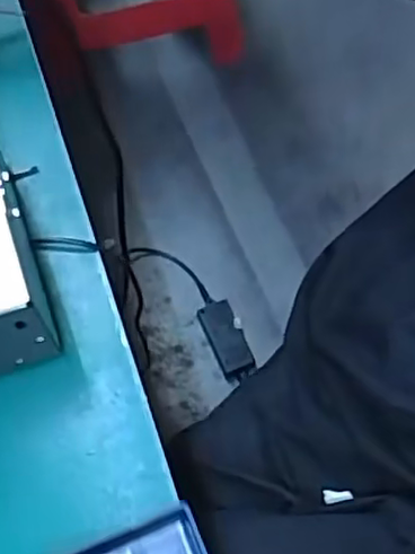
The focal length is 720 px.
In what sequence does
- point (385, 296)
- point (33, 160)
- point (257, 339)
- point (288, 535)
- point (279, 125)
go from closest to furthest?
point (33, 160) < point (288, 535) < point (385, 296) < point (257, 339) < point (279, 125)

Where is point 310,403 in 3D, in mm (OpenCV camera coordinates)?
(72, 88, 492)

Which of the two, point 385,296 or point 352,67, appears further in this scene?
point 352,67

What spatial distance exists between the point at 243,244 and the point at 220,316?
14.2cm

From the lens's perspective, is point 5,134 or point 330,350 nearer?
point 5,134

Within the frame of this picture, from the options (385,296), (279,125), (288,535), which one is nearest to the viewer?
(288,535)

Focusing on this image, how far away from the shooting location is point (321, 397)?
19.29 inches

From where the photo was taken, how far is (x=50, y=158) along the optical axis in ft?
1.427

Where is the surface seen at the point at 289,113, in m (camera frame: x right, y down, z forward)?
(0.142, -0.280, 1.274)

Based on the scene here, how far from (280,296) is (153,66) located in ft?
1.436

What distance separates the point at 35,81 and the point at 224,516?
0.314 m

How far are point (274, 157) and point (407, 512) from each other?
887 millimetres

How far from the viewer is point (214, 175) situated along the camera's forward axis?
127.0 cm

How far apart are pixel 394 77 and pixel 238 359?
0.604 m

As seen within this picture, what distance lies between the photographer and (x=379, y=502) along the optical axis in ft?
1.576

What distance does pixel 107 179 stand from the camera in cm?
122.8

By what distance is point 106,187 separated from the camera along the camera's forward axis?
4.039ft

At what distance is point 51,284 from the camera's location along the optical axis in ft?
1.315

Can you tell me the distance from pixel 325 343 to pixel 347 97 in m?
0.892

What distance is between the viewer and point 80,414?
1.238 ft

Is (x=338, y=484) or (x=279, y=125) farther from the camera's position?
(x=279, y=125)

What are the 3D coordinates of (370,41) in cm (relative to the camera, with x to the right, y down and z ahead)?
(28.8, -41.3, 130.5)

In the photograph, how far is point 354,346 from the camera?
0.500 m
